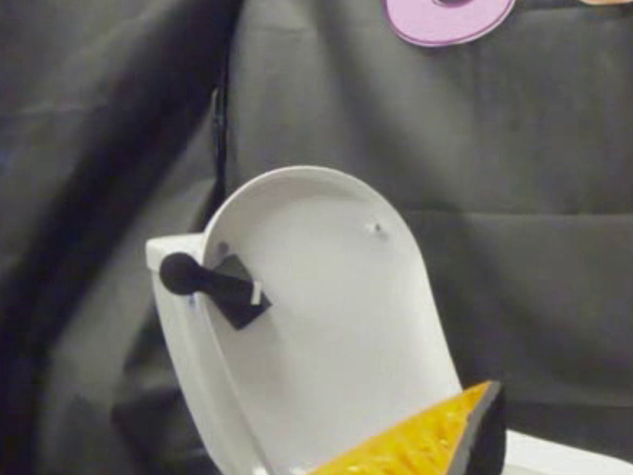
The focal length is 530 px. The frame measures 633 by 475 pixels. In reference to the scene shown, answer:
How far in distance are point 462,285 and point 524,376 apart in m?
0.204

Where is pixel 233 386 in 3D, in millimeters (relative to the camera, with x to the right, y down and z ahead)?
(-103, 171, 545)

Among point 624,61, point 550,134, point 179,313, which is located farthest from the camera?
point 550,134

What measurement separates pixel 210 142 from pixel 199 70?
0.154 m

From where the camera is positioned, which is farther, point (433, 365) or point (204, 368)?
point (433, 365)

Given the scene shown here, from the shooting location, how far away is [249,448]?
54.8 centimetres

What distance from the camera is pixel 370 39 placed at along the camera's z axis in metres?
0.882

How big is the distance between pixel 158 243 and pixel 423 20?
0.577m

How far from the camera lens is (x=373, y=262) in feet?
2.281

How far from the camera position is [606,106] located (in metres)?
0.653

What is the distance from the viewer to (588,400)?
2.502 ft

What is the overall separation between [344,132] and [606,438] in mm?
757

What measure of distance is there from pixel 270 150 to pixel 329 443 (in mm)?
620

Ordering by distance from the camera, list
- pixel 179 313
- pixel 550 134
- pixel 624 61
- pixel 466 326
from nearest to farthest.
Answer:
pixel 179 313
pixel 624 61
pixel 550 134
pixel 466 326

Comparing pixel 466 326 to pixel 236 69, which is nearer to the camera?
pixel 466 326

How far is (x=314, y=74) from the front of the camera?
958mm

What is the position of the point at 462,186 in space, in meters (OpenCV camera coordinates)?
(0.232, -0.093, 0.818)

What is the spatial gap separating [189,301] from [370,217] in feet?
0.902

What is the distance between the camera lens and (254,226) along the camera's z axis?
0.595m

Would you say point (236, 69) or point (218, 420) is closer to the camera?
point (218, 420)

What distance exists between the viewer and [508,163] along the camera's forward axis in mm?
766

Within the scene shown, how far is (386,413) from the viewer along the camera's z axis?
0.665 metres

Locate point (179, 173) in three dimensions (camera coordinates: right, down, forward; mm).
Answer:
(-271, -122, 991)
